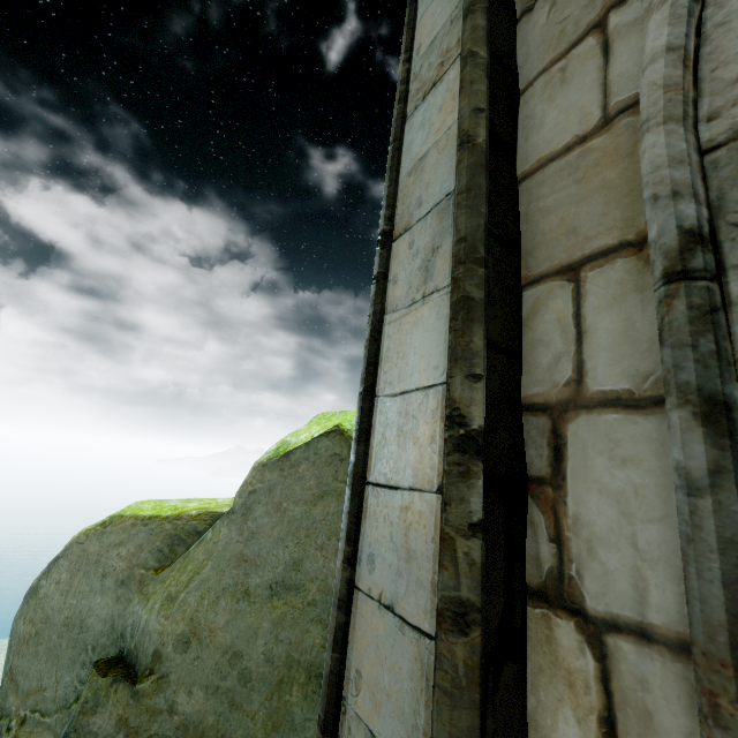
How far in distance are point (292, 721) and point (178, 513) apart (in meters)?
2.06

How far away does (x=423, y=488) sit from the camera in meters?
1.00

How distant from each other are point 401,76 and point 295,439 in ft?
8.77

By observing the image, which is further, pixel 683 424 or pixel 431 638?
pixel 431 638

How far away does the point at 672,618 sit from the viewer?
0.62 m

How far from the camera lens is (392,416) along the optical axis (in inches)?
47.9

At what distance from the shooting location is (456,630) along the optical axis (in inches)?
30.5

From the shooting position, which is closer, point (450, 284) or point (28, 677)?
point (450, 284)

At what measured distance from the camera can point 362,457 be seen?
1287mm

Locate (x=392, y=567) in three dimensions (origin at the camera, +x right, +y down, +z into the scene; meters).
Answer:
(0.07, 0.56, 1.04)

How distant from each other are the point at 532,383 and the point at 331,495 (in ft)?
7.16

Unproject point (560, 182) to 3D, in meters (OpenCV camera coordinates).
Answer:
(0.53, -0.52, 1.03)

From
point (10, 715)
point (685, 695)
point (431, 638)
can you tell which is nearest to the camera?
point (685, 695)

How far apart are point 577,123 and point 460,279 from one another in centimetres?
54

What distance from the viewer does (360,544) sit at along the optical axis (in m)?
1.21

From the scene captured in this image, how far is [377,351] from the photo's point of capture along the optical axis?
1386mm

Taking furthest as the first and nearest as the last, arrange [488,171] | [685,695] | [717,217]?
[488,171] → [717,217] → [685,695]

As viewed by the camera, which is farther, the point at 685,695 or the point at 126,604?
the point at 126,604

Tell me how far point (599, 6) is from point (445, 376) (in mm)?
1139

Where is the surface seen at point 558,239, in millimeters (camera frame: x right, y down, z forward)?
(508, -348, 989)

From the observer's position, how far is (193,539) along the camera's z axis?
337 cm

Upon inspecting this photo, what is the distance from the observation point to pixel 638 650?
0.66 metres

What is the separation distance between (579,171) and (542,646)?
115 cm
